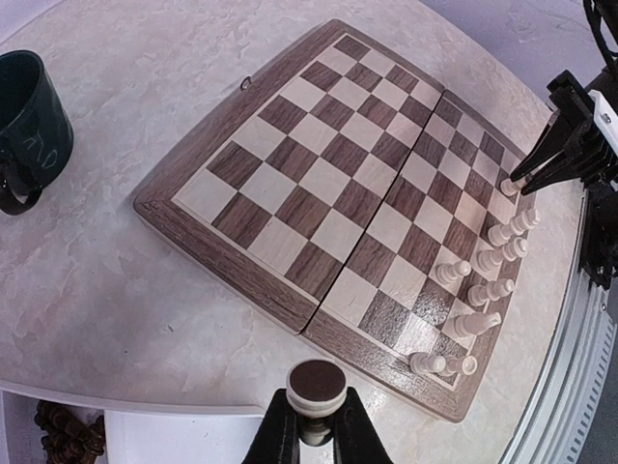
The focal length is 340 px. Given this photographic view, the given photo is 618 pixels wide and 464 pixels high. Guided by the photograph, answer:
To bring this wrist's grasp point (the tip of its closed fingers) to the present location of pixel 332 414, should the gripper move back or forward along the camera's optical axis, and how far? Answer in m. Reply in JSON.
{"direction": "back", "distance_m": 0.018}

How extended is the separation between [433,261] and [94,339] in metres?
0.255

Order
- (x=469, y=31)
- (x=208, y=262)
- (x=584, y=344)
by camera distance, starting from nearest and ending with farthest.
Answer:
(x=208, y=262) < (x=584, y=344) < (x=469, y=31)

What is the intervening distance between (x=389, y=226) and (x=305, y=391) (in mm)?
189

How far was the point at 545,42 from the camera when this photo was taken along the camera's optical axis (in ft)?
1.354

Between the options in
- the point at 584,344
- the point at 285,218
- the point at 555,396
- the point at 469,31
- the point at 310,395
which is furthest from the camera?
the point at 469,31

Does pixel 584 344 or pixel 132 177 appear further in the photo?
pixel 584 344

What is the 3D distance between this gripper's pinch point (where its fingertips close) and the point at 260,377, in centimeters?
13.7

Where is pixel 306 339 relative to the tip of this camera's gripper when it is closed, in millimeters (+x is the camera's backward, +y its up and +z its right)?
(-119, -18, -4)

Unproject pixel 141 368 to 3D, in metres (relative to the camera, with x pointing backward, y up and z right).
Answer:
(-0.199, -0.092, -0.114)

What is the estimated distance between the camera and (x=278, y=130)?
25.5 centimetres

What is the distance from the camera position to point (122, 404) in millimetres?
175

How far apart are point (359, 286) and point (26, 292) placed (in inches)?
9.82

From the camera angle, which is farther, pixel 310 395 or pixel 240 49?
pixel 240 49

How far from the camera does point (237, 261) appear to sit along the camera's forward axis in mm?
215

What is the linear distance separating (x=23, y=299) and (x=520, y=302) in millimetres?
435

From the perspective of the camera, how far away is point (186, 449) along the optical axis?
0.610ft

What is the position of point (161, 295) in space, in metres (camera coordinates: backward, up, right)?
(-0.219, -0.044, -0.103)

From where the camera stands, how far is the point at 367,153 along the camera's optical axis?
0.875 ft

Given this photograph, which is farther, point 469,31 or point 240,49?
point 469,31

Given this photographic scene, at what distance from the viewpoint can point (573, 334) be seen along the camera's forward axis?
29.2cm

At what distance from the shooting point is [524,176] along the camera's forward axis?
0.269 metres

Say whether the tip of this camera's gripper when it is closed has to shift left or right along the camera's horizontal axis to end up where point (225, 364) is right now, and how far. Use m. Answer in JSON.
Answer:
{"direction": "left", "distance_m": 0.059}

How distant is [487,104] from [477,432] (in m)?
0.372

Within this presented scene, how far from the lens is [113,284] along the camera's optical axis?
213mm

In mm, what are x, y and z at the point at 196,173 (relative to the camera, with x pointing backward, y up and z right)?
(-228, 41, -80)

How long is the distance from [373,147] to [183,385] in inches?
9.03
